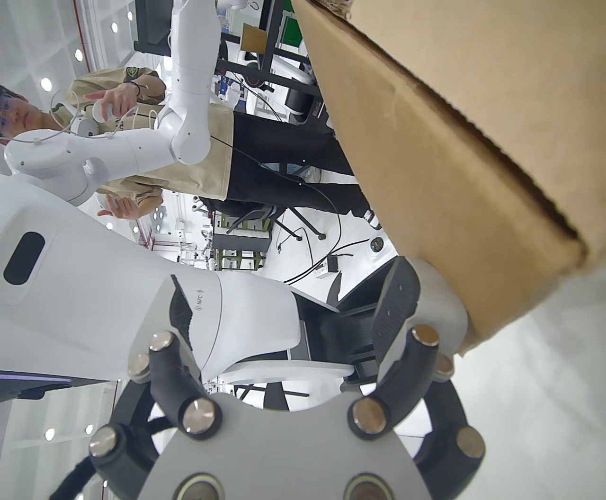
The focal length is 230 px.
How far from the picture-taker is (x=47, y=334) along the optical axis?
0.793 ft

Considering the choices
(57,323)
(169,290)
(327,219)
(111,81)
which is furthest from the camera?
(327,219)

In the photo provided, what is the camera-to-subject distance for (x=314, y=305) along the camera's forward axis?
546 millimetres

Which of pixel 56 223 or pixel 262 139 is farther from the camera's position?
pixel 262 139

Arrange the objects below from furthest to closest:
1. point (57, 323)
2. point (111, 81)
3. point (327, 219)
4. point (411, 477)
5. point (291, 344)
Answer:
point (327, 219) > point (111, 81) > point (291, 344) > point (57, 323) > point (411, 477)

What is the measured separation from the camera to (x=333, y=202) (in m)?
1.111

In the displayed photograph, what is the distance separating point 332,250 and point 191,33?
146.7cm

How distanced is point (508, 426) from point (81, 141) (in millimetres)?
688

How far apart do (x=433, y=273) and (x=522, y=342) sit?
0.134m

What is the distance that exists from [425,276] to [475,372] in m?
0.160

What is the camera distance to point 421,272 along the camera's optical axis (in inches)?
3.37

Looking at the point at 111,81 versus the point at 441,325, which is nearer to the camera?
the point at 441,325

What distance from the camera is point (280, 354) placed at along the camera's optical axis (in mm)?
476

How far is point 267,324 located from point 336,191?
82.4 cm

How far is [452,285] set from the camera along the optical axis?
0.080m

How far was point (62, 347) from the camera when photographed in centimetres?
25.4

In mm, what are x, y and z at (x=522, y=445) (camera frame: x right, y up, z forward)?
(157, -136, 138)

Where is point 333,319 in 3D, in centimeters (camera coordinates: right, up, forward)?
(8.8, -17.4, 55.7)

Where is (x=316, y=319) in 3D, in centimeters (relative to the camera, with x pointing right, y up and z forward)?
(4.7, -17.2, 55.1)

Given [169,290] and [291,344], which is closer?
[169,290]

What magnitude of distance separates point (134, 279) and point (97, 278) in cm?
4.5

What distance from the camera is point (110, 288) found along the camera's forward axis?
301mm

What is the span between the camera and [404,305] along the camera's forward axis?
0.276 ft
